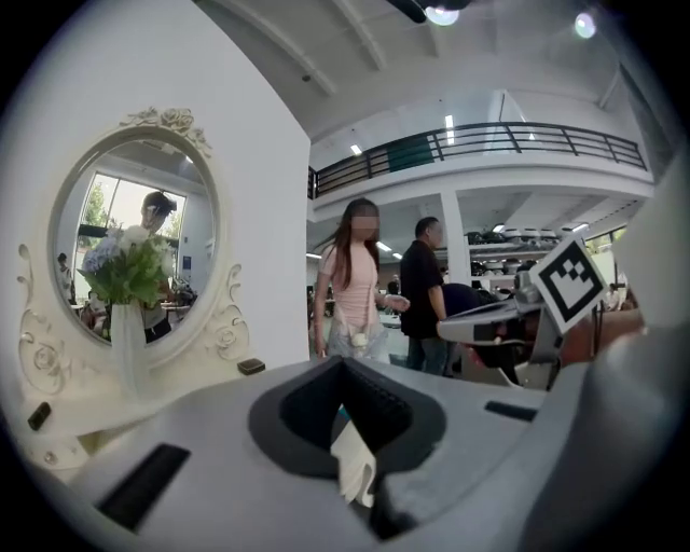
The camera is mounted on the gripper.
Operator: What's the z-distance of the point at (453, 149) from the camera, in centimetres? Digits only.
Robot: 198.0
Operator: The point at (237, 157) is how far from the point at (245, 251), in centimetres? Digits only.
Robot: 34.6
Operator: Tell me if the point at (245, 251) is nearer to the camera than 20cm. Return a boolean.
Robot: false
